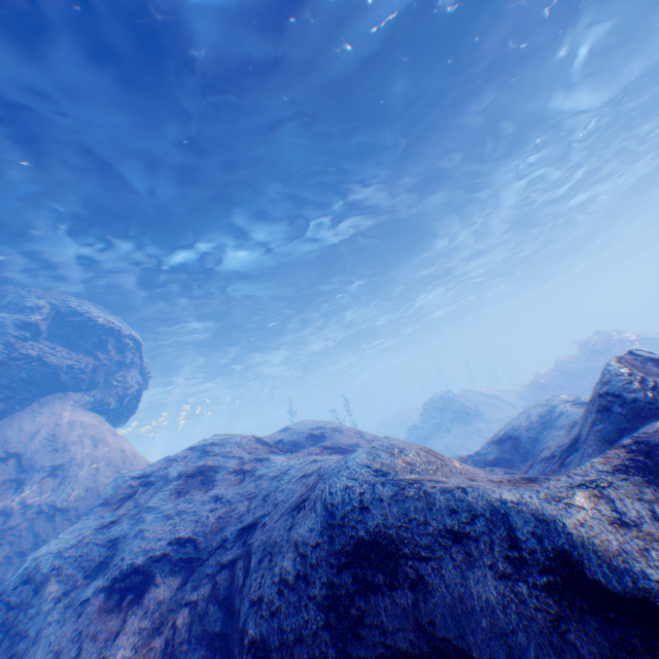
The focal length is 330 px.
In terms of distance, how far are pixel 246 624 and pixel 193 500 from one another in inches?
113

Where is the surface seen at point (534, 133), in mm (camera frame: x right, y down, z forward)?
(8348, -7972, 13391)

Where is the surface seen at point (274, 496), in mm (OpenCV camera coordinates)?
(-800, 2430, 4785)

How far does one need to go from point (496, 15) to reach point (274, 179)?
7224 millimetres

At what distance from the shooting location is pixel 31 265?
10484mm

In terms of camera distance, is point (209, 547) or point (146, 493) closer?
point (209, 547)

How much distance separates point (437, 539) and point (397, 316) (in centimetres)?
3008

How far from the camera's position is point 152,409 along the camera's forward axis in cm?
3169

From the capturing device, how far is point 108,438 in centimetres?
1010

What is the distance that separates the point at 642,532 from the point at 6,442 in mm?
12648

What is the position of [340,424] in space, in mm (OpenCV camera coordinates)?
(299, 2631, 9102)

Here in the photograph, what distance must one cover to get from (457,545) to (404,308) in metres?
28.4

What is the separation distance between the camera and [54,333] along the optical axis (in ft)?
35.6

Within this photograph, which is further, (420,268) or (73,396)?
(420,268)

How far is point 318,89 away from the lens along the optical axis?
28.0 ft

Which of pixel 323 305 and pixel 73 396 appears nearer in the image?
pixel 73 396

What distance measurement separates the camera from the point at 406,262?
20750mm

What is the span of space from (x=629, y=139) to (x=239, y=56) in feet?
64.8

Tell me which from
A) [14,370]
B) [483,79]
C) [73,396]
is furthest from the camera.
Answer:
[73,396]

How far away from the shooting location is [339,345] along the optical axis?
3456 cm

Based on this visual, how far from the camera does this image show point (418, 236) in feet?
59.4

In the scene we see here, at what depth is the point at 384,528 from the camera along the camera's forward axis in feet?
9.98

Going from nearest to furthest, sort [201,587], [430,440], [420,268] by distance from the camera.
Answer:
[201,587]
[430,440]
[420,268]
